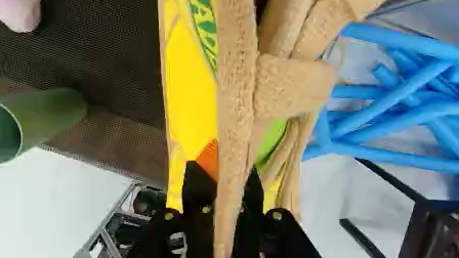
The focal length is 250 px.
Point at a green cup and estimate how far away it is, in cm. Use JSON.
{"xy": [1, 127], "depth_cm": 36.0}
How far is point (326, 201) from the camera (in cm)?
121.9
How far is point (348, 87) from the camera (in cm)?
105.2
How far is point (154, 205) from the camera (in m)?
1.051
